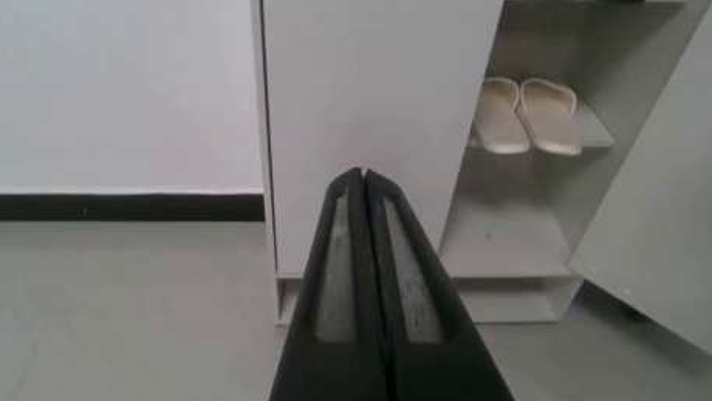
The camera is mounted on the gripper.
Is it the spot at (x=680, y=175) or the spot at (x=225, y=171) that's closer to the camera?
Options: the spot at (x=225, y=171) | the spot at (x=680, y=175)

the spot at (x=680, y=175)

Find the distance between the spot at (x=680, y=175) and the spot at (x=191, y=253).
Options: 81.4 centimetres | 277.9 centimetres | 184.5 centimetres | 122.5 centimetres

81.4 centimetres

Give me the range from the camera to the spot at (x=191, y=253).
Options: 98.8 centimetres | 208.6 centimetres

98.8 centimetres

need distance the spot at (x=333, y=155) to the spot at (x=212, y=260)
Options: 88.0 centimetres | 312.1 centimetres | 165.7 centimetres | 46.7 centimetres

46.7 centimetres

Determine whether the spot at (x=212, y=260) is positioned at a distance of less than 70 centimetres from the camera.
Options: No | Yes

No

